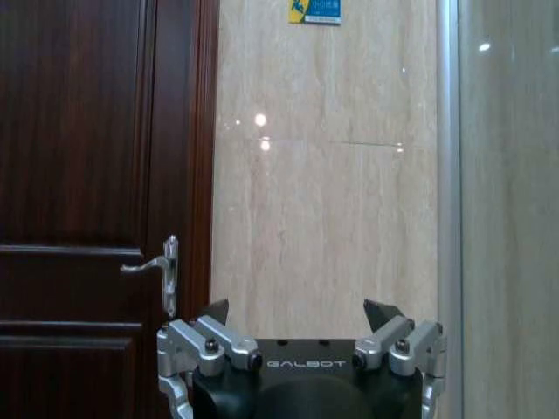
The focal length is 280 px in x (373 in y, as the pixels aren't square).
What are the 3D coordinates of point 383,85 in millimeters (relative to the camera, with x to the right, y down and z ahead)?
(230, -224, 648)

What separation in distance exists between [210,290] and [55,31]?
657 millimetres

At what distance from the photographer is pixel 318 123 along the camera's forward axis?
25.24 inches

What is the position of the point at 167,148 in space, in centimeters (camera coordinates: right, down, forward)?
(-29.9, -12.8, 72.5)

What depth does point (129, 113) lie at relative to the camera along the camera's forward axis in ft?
2.381

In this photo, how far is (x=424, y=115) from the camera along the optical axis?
64.6 cm

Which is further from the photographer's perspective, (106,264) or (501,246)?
(106,264)

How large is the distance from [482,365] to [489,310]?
0.282ft

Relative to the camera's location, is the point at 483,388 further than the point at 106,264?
No

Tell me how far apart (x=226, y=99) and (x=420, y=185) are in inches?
18.14

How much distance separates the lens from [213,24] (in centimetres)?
62.5

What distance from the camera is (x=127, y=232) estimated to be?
715 millimetres

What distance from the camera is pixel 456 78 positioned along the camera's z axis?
2.038 ft

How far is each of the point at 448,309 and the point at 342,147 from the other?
34.7 cm

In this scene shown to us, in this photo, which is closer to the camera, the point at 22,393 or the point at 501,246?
the point at 501,246

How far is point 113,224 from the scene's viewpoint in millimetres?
714

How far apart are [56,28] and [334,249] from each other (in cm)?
82.4

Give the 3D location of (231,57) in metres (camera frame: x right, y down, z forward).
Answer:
(-0.119, -0.269, 0.641)

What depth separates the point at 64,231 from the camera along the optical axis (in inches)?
27.94

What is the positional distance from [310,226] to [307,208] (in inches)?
1.23

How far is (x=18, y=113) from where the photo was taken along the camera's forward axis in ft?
2.352
